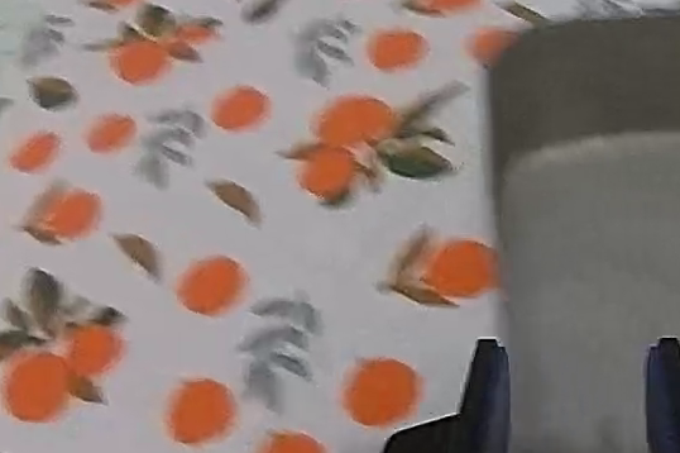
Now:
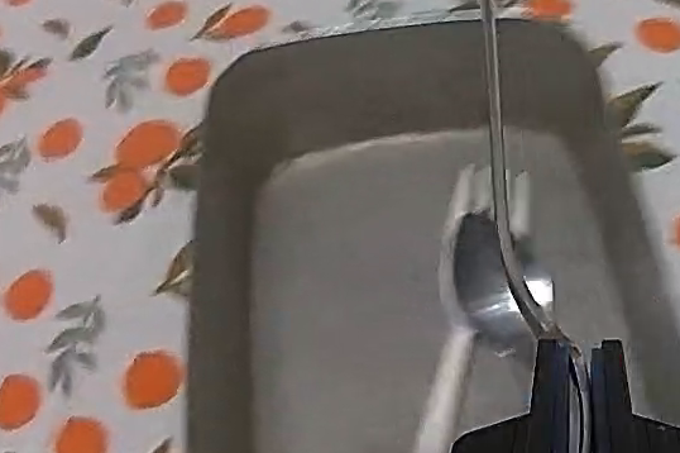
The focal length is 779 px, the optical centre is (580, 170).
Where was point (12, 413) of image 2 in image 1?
[195, 424]
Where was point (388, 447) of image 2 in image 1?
out of view
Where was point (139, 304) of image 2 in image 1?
[359, 303]
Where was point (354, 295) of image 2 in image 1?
[623, 303]
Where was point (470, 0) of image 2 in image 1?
out of view
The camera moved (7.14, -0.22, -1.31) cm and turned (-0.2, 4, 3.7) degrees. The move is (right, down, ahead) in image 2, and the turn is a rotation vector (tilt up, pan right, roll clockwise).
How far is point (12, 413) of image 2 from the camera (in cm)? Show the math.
Match in image 1: (195, 424)
Lens distortion: too large to triangulate
Depth ≈ 19.8 cm
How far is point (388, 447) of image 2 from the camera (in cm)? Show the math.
Match in image 1: out of view, so can't triangulate
Depth ≈ 20.9 cm
